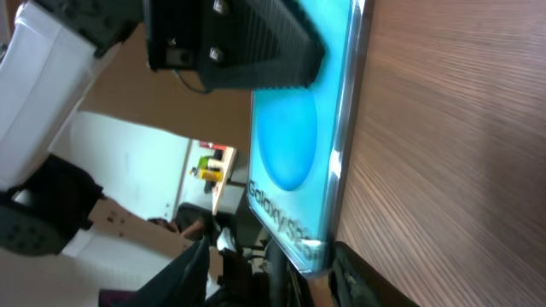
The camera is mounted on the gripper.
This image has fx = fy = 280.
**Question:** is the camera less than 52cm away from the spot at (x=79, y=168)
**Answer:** Yes.

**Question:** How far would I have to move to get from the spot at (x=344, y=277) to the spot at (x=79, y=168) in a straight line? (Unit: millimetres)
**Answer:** ~359mm.

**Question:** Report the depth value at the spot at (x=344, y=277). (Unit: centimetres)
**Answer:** ~7.9cm.

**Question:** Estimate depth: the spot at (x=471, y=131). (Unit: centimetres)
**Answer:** ~24.7cm.

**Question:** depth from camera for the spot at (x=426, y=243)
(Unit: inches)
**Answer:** ~10.5in.

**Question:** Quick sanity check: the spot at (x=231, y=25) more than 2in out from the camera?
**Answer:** Yes.

